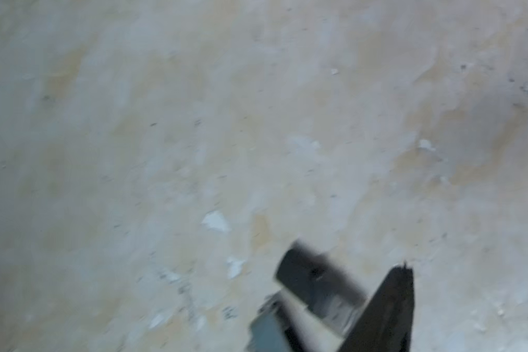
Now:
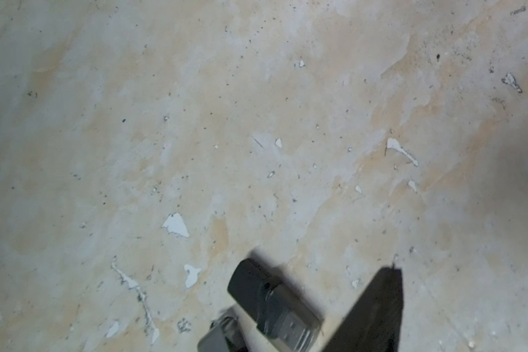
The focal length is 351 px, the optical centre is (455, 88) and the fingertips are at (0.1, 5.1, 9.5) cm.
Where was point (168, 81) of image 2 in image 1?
[198, 86]
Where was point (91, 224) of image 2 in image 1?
[125, 223]
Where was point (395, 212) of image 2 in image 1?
[429, 203]
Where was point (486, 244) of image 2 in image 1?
[511, 228]
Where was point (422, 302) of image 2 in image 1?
[456, 280]
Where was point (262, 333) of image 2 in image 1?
[312, 313]
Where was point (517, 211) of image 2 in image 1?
out of view
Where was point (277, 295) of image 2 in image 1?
[324, 280]
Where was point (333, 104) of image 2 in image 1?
[366, 109]
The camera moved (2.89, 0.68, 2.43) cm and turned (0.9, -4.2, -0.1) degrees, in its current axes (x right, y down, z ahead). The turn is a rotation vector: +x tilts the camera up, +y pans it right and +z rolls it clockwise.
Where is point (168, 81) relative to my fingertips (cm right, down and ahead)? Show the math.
In image 1: (198, 86)
Lens distortion: small
With the camera's turn undone = (198, 86) rotated by (-0.9, 4.2, 0.1) degrees = (236, 91)
Parallax in x = 236 - 168 = 68 px
Pixels from centre = 236 - 455 = -219 px
Depth = (focal length × move right - pixels from centre × move ahead) / parallax = (351 × 2.89 - (-219) × 2.43) / 68 = (1014.39 - (-532.17)) / 68 = 1546.56 / 68 = 22.7 cm
Right of the camera = (x - centre x) × depth / focal length = (168 - 455) × 22.7 / 351 = -18.6 cm
Down from the camera = (y - centre y) × depth / focal length = (81 - 88) × 22.7 / 351 = -0.5 cm
Offset = (right, down, depth) - fingertips = (-18.6, -0.5, 22.7) - (0.1, 5.1, 9.5) = (-18.7, -5.6, 13.2) cm
Between the fingers? no
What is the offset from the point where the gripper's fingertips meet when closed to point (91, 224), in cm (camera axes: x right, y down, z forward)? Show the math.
In image 1: (125, 223)
Lens distortion: small
With the camera's turn undone = (125, 223) rotated by (-0.9, 4.2, 0.1) degrees = (168, 220)
Parallax in x = 168 - 91 = 77 px
Pixels from centre = 168 - 455 = -287 px
Depth = (focal length × move right - pixels from centre × move ahead) / parallax = (351 × 2.89 - (-287) × 2.43) / 77 = (1014.39 - (-697.41)) / 77 = 1711.8 / 77 = 22.2 cm
Right of the camera ≈ -23.2 cm
Down from the camera ≈ 8.1 cm
Offset = (right, down, depth) - fingertips = (-23.2, 8.1, 22.2) - (0.1, 5.1, 9.5) = (-23.3, 3.0, 12.7) cm
Between the fingers? no
